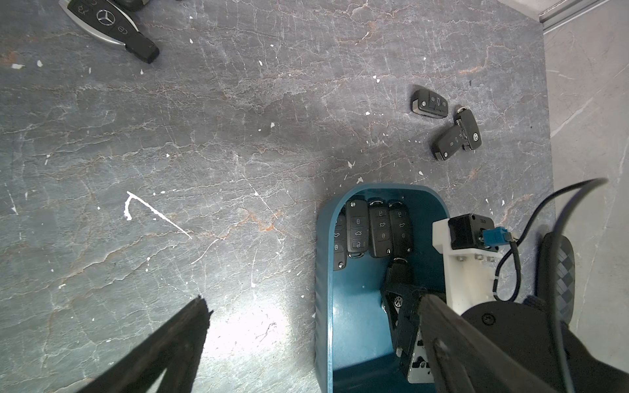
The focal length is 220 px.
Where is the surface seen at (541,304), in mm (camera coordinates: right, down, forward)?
(127, 61, 123)

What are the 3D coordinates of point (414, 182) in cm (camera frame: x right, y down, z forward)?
(15.4, -0.8, 33.6)

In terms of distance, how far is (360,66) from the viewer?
310 mm

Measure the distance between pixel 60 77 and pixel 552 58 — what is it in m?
0.867

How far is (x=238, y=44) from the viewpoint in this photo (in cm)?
25.1

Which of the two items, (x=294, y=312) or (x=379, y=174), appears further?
(x=379, y=174)

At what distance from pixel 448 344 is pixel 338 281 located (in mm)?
209

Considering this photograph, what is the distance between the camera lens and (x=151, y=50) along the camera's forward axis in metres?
0.209

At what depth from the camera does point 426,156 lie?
0.347 meters

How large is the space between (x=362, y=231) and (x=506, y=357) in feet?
0.696

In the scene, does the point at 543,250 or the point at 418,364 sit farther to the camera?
the point at 543,250

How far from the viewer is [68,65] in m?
0.196

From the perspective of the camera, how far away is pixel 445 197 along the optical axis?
357 mm

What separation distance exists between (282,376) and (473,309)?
0.219 meters

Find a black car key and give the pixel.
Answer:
(396,278)

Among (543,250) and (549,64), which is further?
(549,64)

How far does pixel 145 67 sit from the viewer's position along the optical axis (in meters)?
0.218

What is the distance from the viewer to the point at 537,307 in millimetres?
121
